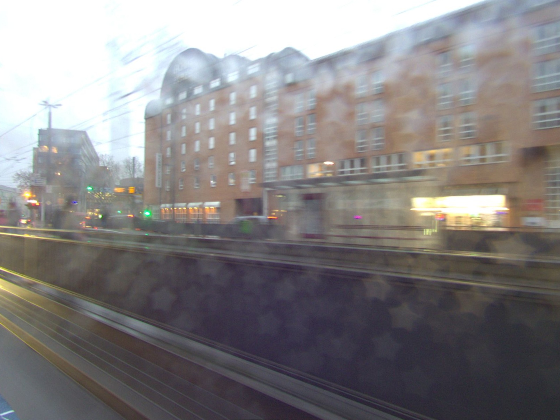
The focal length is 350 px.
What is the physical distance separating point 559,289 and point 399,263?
12.1 ft

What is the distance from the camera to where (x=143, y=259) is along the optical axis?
482 inches

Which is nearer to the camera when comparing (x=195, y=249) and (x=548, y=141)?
(x=195, y=249)

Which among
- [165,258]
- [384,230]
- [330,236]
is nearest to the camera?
[165,258]

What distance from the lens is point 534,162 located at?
28903 millimetres

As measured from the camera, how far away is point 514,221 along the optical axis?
95.6ft

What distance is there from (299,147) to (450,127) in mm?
16550

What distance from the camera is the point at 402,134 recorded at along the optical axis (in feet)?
111

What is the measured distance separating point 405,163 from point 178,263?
33.3m

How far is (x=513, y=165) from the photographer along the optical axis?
1127 inches

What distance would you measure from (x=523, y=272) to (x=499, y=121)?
2472cm

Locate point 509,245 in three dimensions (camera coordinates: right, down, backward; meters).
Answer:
(7.53, 1.14, -12.12)

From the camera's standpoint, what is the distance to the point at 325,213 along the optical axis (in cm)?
1606

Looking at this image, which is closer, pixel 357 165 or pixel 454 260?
pixel 454 260

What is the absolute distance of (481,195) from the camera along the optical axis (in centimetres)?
2951

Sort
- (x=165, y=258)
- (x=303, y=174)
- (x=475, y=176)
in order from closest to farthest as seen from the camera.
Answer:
(x=165, y=258) < (x=475, y=176) < (x=303, y=174)

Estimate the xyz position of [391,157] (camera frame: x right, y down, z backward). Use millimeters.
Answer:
(11588, -5339, -37432)

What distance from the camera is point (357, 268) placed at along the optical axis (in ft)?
34.9

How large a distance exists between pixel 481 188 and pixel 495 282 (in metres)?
23.9

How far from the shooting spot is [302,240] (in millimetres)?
16981

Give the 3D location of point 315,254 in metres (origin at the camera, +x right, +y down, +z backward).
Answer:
(1.23, 1.54, -12.65)

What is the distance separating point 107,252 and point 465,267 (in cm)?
1346

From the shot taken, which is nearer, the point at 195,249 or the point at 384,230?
the point at 384,230
